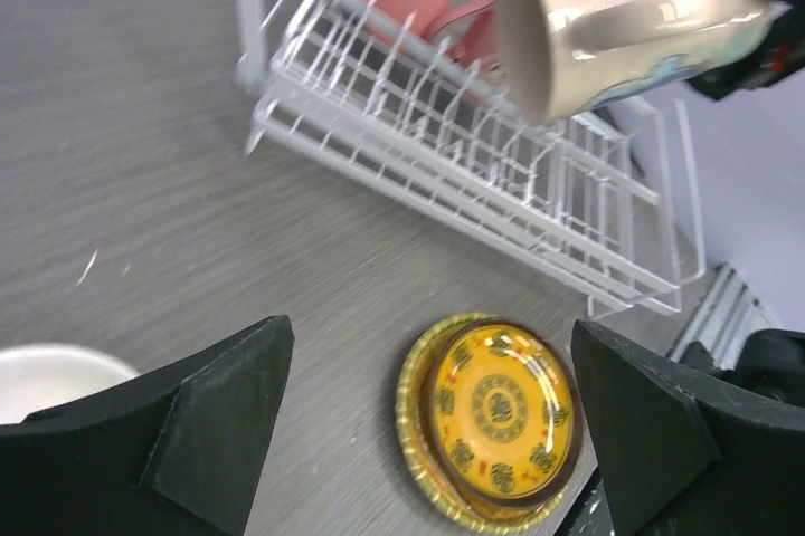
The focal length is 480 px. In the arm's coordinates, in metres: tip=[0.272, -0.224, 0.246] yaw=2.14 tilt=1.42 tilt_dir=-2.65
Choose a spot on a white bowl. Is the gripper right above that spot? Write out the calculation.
White bowl: pixel (28, 379)
Spot straight below the gripper: (270, 449)
Offset right in the image ≈ -0.132 m
Offset up in the image ≈ 0.016 m
Image right, in the arm's axes = (cos(yaw), sin(yaw)) = (cos(2.14), sin(2.14)) = (-0.539, 0.842)
Image up, in the arm's axes = (-sin(yaw), cos(yaw)) = (-0.842, -0.539)
Move = offset right × image right + offset up × image up = -0.132 × (-0.539, 0.842) + 0.016 × (-0.842, -0.539) = (0.058, -0.120) m
Target = tip + move = (0.272, -0.224) + (0.058, -0.120) = (0.330, -0.344) m
Length of the move = √(0.058² + (-0.120)²) = 0.133 m
Lined up (within 0.02 m)? 0.133 ≥ 0.02, so no
